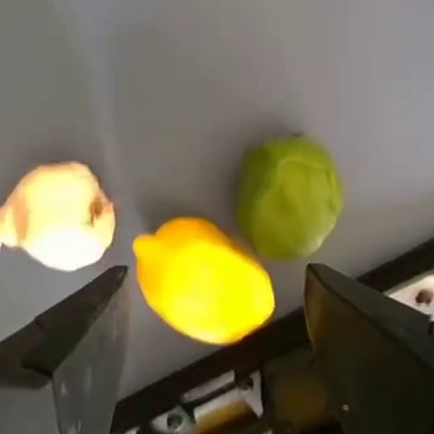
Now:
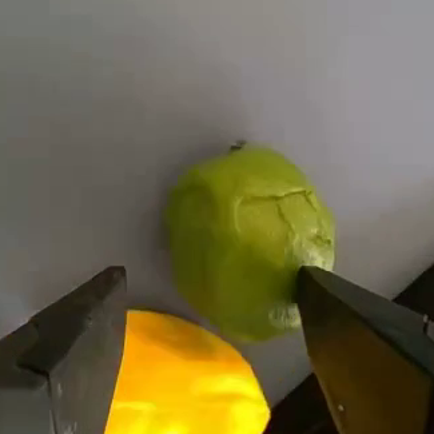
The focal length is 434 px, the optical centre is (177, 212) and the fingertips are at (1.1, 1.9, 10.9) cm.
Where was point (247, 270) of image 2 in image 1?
[278, 206]
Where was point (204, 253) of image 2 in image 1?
[255, 190]
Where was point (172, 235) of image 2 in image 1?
[242, 179]
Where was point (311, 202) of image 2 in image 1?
[330, 177]
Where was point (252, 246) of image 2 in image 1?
[284, 191]
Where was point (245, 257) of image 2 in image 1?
[277, 195]
